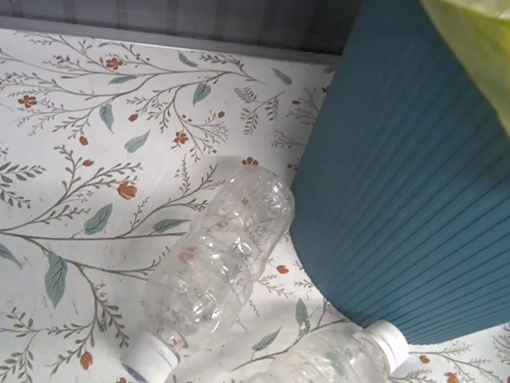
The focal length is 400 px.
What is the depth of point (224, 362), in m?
0.29
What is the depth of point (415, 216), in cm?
21.2
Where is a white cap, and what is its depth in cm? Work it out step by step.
Location: (149, 358)
Edge pixels: (129, 345), (169, 375)
Apparent span = sqrt((169 - 129)^2 + (375 - 345)^2) = 50 px
Actual span ≈ 2.9 cm
Distance = focal length * actual span / apparent span = 400 * 2.9 / 50 = 23.2 cm
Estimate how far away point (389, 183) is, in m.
0.21
